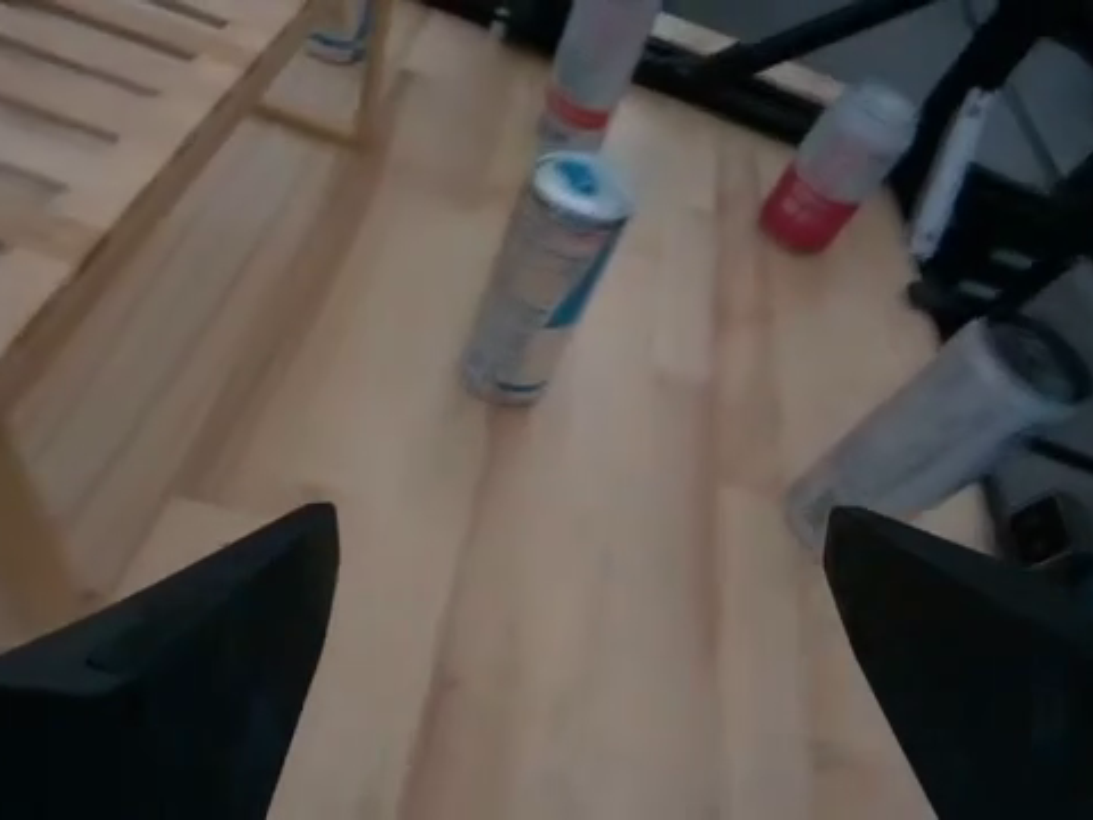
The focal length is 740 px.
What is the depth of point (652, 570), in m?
0.38
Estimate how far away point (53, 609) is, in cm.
24.1
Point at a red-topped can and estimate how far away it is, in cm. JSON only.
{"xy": [857, 140], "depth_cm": 52.3}
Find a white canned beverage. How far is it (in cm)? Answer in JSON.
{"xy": [574, 203], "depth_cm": 31.9}
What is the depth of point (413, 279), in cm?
45.4
